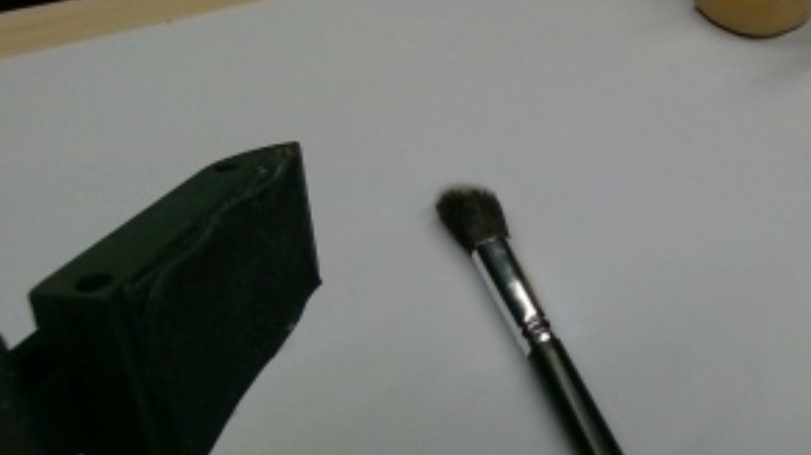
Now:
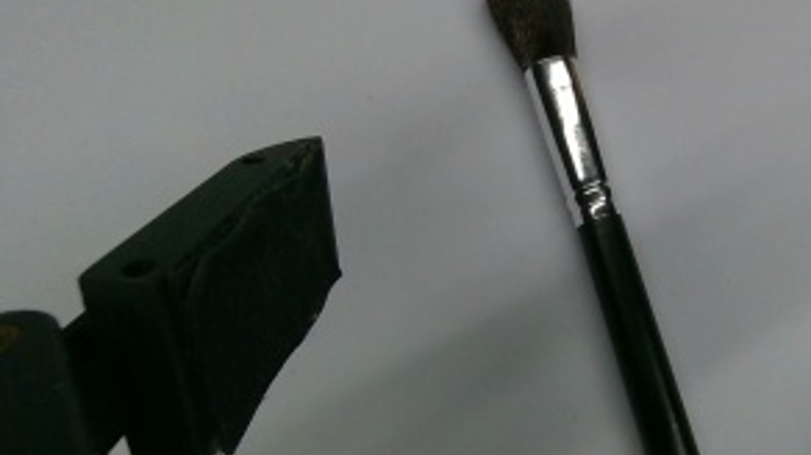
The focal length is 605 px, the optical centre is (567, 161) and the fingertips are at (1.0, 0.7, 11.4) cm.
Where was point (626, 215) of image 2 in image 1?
[567, 343]
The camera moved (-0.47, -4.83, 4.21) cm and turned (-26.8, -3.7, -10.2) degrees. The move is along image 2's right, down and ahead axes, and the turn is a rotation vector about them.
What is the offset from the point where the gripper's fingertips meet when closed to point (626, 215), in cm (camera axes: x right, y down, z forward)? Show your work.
In image 1: (567, 343)
Lens distortion: small
With the camera's turn undone = (567, 343) rotated by (26.8, 3.7, 10.2) degrees = (600, 56)
Parallax in y = 56 − 215 = -159 px
Pixels from centre = 56 − 161 = -105 px
Depth = (focal length × move down − pixels from centre × move ahead) / parallax = (605 × (-4.83) − (-105) × 4.21) / (-159) = (-2922.15 − (-442.05)) / (-159) = -2480.1 / (-159) = 15.6 cm
Right of the camera = (x − centre x) × depth / focal length = (626 − 567) × 15.6 / 605 = 1.5 cm
Down from the camera = (y − centre y) × depth / focal length = (215 − 161) × 15.6 / 605 = 1.4 cm
From the fingertips = (right, down, depth) − fingertips = (1.5, 1.4, 15.6) − (1.0, 0.7, 11.4) = (0.5, 0.7, 4.2) cm
Between the fingers? no
